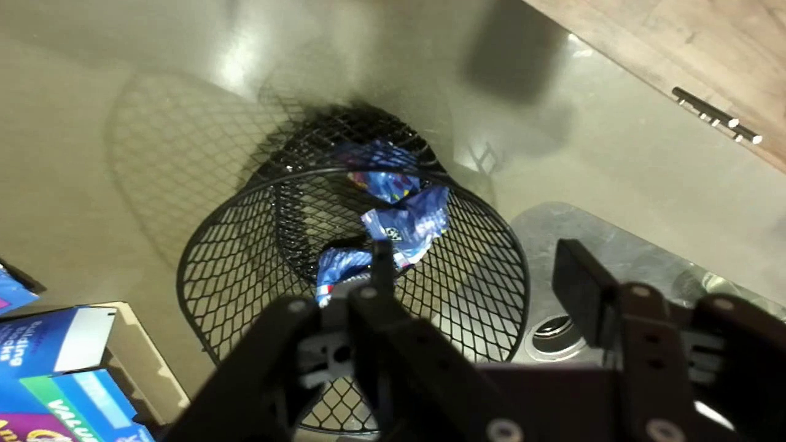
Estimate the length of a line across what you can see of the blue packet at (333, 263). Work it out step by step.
Real span ~ 2.6 cm
Edge pixels: (324, 252), (346, 281)
Span in the image = sqrt((346 - 324)**2 + (281 - 252)**2) = 36 px
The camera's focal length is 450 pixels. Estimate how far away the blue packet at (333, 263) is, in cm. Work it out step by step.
Depth = focal length * real span / span in the image = 450 * 2.6 / 36 = 32.5 cm
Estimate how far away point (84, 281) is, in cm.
33.4
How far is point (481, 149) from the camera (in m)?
0.304
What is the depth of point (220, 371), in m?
0.093
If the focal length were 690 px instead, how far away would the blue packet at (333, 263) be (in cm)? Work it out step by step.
Depth = focal length * real span / span in the image = 690 * 2.6 / 36 = 49.8 cm
